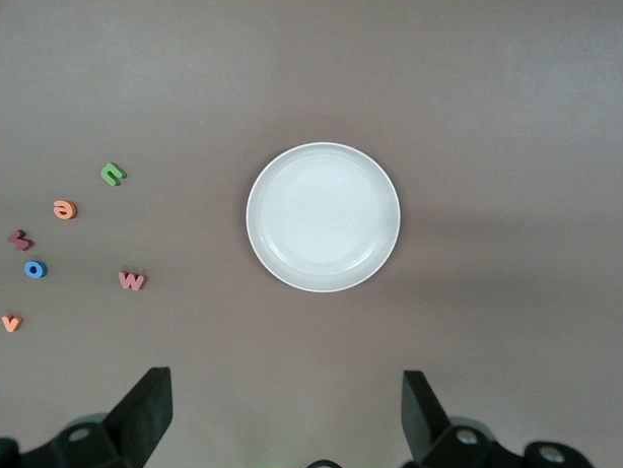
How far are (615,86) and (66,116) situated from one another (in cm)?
69.1

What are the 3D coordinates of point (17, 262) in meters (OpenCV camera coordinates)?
(-0.417, 0.040, 0.557)

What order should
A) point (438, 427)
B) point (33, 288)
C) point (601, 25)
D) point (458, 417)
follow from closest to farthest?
point (438, 427) < point (601, 25) < point (33, 288) < point (458, 417)

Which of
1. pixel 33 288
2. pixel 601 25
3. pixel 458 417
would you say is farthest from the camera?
pixel 458 417

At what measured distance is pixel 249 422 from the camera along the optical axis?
622 millimetres

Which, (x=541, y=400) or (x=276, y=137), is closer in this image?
(x=276, y=137)

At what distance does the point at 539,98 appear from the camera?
1.589 feet

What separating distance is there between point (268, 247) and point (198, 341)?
0.19m

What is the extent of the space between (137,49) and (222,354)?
0.43m

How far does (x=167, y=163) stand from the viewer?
51.6 centimetres

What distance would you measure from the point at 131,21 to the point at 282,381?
52.6 cm

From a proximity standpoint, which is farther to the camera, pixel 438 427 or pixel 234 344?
pixel 234 344

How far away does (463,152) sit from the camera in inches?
19.84

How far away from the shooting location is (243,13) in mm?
466

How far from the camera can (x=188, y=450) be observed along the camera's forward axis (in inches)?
25.20

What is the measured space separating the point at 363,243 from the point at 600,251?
0.33 m

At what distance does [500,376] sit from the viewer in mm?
588

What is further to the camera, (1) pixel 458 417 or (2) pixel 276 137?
(1) pixel 458 417

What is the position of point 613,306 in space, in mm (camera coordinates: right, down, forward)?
(434, 104, 554)

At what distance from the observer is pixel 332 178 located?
511 millimetres

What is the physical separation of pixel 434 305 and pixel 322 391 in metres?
0.22

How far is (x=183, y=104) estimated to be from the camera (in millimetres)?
495

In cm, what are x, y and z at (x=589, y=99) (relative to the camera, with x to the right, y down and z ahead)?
(34.7, -16.8, 48.3)
